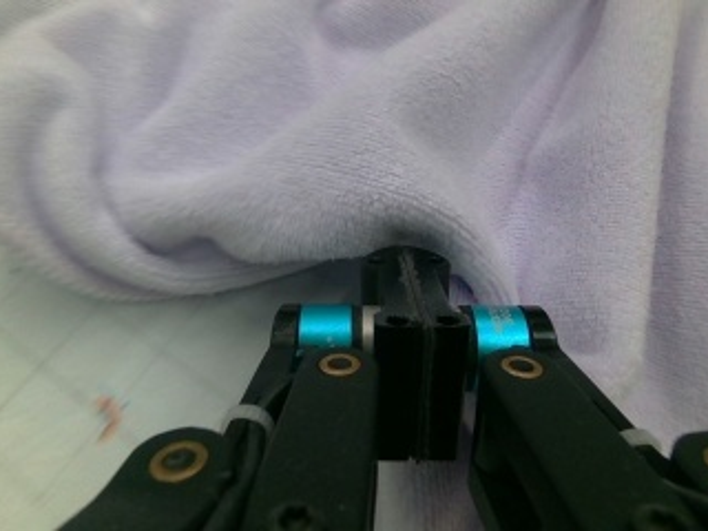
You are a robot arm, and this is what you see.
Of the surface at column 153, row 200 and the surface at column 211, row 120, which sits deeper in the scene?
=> the surface at column 211, row 120
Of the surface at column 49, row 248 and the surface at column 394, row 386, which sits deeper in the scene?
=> the surface at column 49, row 248
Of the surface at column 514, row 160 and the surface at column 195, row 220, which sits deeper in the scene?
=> the surface at column 514, row 160
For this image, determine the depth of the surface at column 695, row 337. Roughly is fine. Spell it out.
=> one hundred nineteen millimetres
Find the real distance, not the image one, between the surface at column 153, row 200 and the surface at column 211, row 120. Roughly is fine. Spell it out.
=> thirty-six millimetres
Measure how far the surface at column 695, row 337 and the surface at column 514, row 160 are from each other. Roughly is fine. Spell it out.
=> sixty-five millimetres
